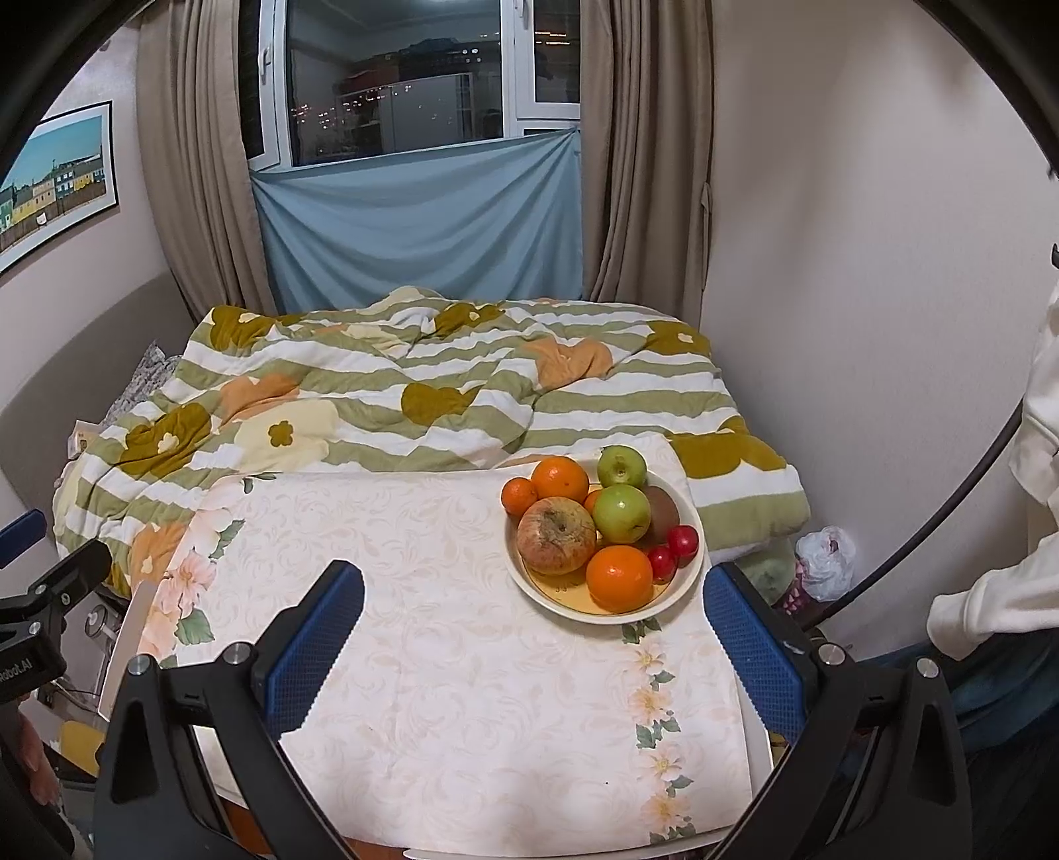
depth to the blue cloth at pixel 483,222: 136.6cm
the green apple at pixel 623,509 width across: 5.2cm
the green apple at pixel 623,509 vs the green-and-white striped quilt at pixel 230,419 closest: the green apple
